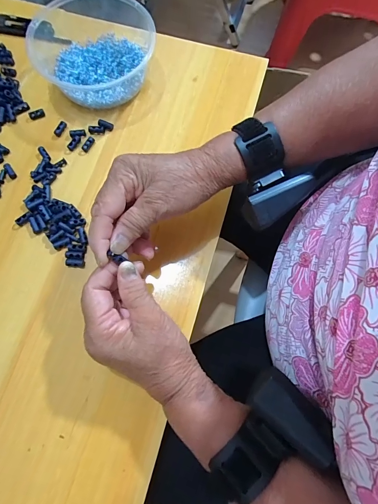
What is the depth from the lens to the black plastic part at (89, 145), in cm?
36.8
